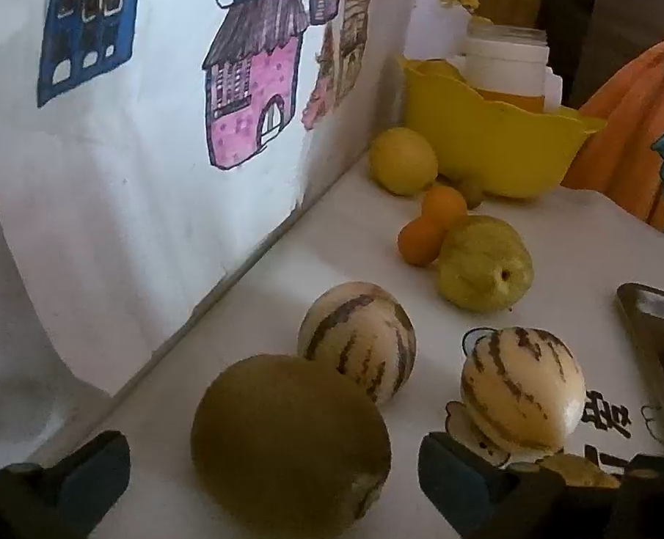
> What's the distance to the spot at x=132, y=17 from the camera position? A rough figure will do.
13 centimeters
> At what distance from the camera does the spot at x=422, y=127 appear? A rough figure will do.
49 centimeters
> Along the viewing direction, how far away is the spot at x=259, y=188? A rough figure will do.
24 centimeters
